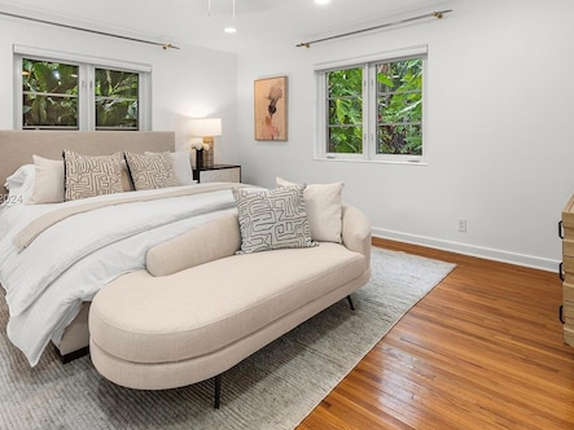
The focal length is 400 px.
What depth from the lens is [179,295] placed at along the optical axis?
1.71m

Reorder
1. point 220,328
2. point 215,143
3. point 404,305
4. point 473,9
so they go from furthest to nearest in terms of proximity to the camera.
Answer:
point 215,143, point 473,9, point 404,305, point 220,328

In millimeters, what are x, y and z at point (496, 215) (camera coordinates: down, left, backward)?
(-1, -1864, -3611)

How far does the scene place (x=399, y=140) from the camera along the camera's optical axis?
430 centimetres

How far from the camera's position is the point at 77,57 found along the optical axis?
3.87 metres

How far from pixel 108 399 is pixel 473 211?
3.33m

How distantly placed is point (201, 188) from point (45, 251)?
1.43 meters

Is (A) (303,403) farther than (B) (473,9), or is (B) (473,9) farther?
(B) (473,9)

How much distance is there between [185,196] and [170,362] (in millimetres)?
1719

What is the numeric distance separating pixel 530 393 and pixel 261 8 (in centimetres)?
350

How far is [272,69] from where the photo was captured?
16.6ft

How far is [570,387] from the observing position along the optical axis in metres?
1.87

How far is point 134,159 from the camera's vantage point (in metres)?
3.59

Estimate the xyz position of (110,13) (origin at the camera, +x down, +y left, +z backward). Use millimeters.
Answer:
(-1934, 1693, -3649)

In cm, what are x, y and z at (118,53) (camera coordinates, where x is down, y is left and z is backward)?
(-177, 185, -418)

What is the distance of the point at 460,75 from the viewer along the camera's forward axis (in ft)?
12.0

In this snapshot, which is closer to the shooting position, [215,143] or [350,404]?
[350,404]

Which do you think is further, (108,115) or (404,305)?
(108,115)

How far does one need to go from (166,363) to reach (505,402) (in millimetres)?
1435

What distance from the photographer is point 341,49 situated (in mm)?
4407

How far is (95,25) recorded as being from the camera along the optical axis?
3.92 m

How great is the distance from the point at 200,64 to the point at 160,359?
171 inches

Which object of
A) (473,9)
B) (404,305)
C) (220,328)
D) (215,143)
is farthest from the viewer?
(215,143)
